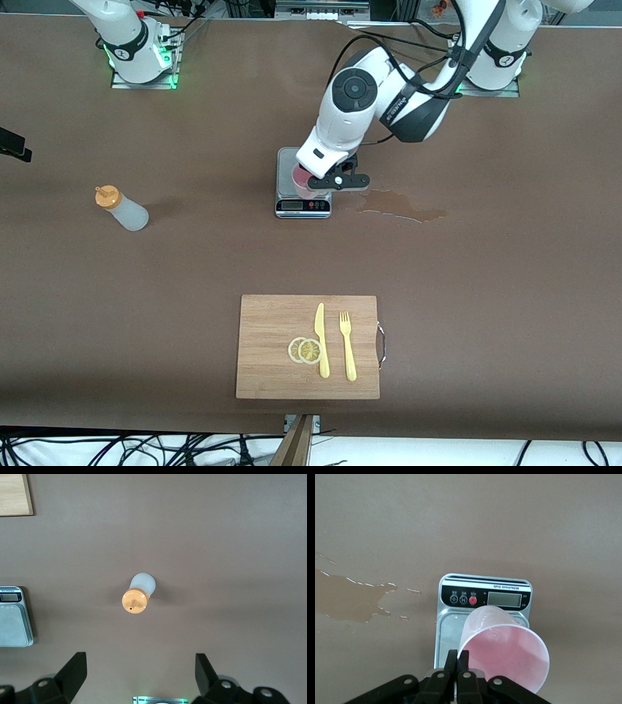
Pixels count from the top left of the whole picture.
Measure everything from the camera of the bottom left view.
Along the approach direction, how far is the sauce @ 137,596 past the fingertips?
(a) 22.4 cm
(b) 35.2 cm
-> (a) 22.4 cm
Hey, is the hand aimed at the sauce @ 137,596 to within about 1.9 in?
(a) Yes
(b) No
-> (a) Yes
